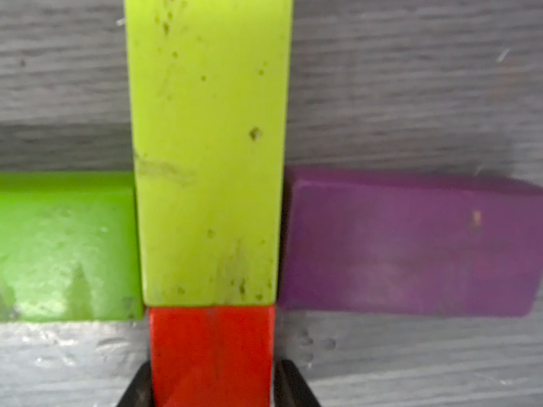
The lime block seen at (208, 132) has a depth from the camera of 6 cm.
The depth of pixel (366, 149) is 8 cm.
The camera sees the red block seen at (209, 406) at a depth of 8 cm.
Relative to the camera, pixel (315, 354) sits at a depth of 10 cm.
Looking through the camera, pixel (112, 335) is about 9 cm away.
